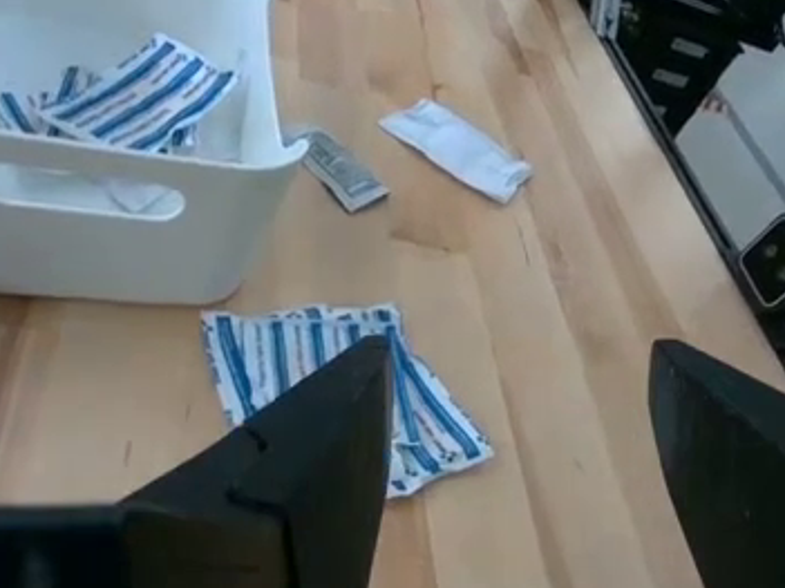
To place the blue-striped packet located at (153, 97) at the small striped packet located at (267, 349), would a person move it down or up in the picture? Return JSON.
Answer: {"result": "down"}
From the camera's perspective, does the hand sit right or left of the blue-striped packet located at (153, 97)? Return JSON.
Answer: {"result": "right"}
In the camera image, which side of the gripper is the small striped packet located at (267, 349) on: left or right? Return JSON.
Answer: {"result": "left"}
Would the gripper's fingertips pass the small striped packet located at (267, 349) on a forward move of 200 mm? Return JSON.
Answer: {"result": true}
